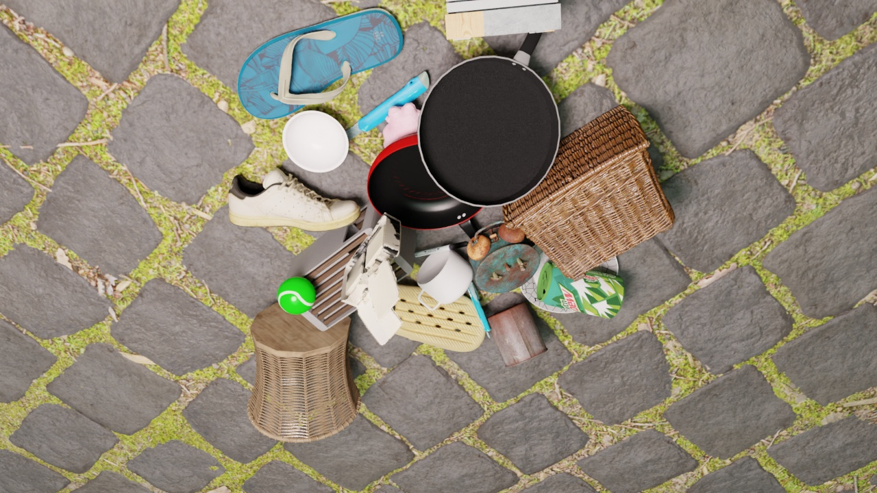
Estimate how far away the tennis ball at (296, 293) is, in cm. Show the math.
Opposite edges: (277, 295), (316, 295)
Actual size across the view ≈ 6.8 cm
Apparent size = 316 − 277 = 39 px
Focal length ≈ 630 px
Distance = focal length × actual size / apparent size = 630 × 6.8 / 39 = 109.8 cm
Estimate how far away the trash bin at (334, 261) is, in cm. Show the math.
Opposite edges: (302, 314), (416, 235)
Actual size across the view ≈ 25.6 cm
Apparent size = √((416 − 302)² + (314 − 235)²) = 139 px
Distance = focal length × actual size / apparent size = 630 × 25.6 / 139 = 116.0 cm
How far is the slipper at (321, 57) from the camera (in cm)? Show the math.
Opposite edges: (237, 91), (402, 32)
Actual size across the view ≈ 27.5 cm
Apparent size = √((402 − 237)² + (91 − 32)²) = 175 px
Distance = focal length × actual size / apparent size = 630 × 27.5 / 175 = 99.0 cm
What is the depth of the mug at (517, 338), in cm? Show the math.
Opposite edges: (505, 309), (527, 360)
Actual size across the view ≈ 10.9 cm
Apparent size = √((527 − 505)² + (360 − 309)²) = 56 px
Distance = focal length × actual size / apparent size = 630 × 10.9 / 56 = 122.6 cm
